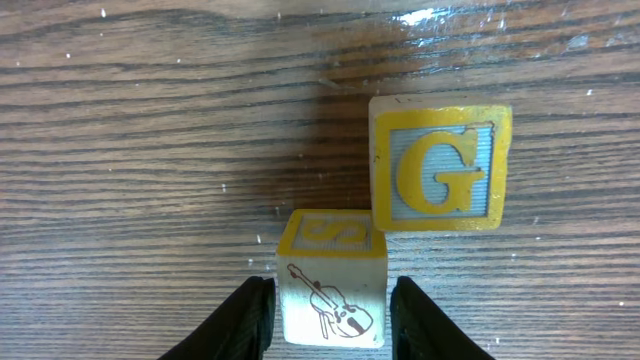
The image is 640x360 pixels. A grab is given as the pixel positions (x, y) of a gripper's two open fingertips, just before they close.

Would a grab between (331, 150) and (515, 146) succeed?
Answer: Yes

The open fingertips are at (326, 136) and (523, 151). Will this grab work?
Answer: Yes

